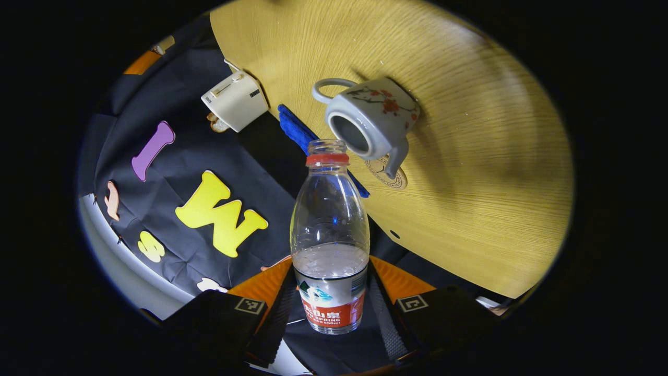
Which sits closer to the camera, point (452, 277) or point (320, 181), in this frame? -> point (320, 181)
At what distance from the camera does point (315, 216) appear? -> 9.3 centimeters
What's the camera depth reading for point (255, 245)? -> 62.9 centimeters
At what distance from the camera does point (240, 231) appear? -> 59.3 centimeters
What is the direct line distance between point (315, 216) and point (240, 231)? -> 64.9 centimeters
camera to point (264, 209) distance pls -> 59.9 centimeters
